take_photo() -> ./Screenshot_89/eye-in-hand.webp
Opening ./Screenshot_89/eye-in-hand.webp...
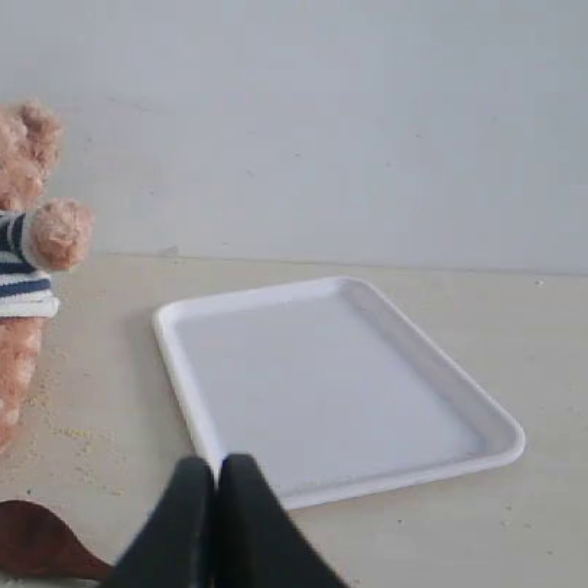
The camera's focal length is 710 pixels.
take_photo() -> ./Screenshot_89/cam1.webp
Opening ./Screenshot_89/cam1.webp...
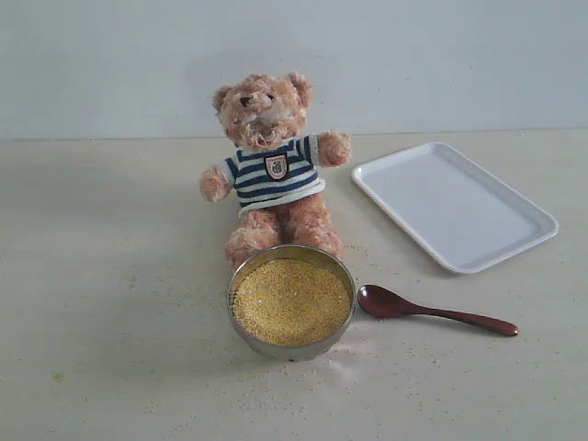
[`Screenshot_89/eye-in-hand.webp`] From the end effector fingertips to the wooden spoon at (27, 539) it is 287 millimetres.
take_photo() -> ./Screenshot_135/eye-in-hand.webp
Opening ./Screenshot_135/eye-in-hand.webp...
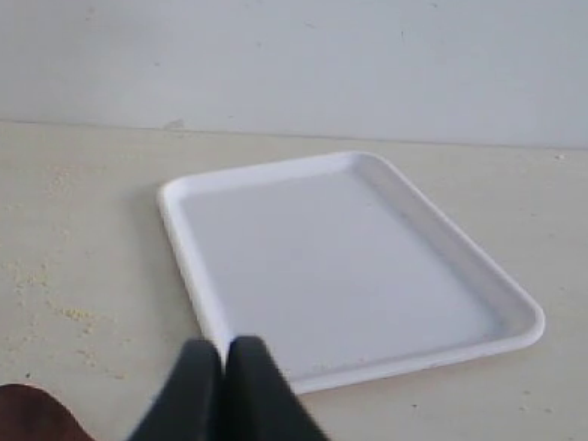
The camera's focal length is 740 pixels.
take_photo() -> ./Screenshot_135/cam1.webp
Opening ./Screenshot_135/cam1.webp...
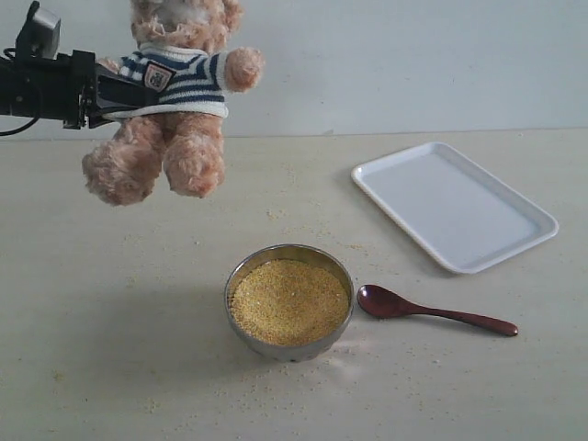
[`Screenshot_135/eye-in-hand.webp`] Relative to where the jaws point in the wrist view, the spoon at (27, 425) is 169 millimetres down.
